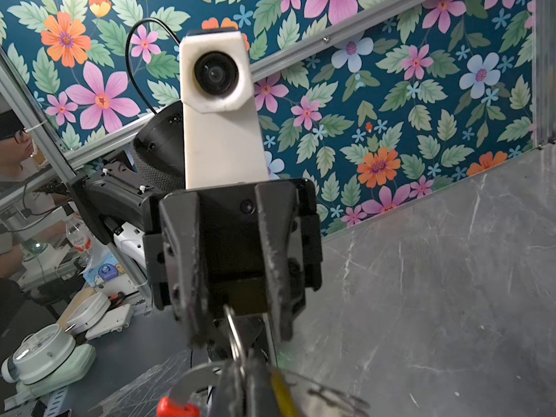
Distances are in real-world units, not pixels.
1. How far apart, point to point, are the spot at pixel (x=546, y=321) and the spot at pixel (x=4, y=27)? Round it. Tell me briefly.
approx 97 cm
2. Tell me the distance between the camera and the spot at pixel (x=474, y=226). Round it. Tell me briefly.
Somewhere near 64 cm.
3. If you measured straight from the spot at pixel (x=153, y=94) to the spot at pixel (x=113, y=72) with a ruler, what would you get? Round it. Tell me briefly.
Approximately 8 cm.
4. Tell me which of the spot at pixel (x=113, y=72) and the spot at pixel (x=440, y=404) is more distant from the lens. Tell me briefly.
It would be the spot at pixel (x=113, y=72).
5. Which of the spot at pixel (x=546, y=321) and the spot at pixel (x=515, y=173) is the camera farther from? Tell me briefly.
The spot at pixel (x=515, y=173) lies farther out.
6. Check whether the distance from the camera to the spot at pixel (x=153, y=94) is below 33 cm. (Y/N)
N
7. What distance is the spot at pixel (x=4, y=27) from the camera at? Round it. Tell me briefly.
About 51 cm.
